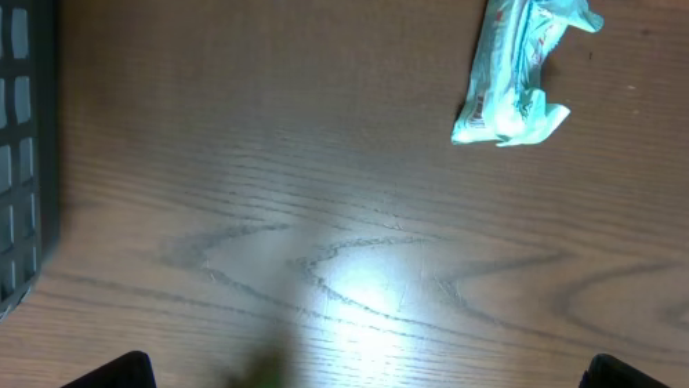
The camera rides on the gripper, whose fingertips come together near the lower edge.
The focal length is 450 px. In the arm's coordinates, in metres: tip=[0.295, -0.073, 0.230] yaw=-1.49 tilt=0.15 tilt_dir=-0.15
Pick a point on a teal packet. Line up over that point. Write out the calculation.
Teal packet: pixel (537, 4)
Going straight down, the gripper lands at: (353, 165)
Error right in the picture ≈ 0.101 m
Error up in the picture ≈ 0.101 m
Picture right, in the arm's axes = (cos(yaw), sin(yaw)) = (cos(-1.49), sin(-1.49)) = (0.081, -0.997)
Picture up, in the arm's axes = (-sin(yaw), cos(yaw)) = (0.997, 0.081)
Move = error right · picture right + error up · picture up = 0.101 · (0.081, -0.997) + 0.101 · (0.997, 0.081) = (0.109, -0.093) m
Goal = tip + move = (0.295, -0.073) + (0.109, -0.093) = (0.404, -0.166) m
Distance to move = √(0.109² + (-0.093)²) = 0.143 m
Lined up to begin with (within 0.02 m)? 0.143 ≥ 0.02, so no
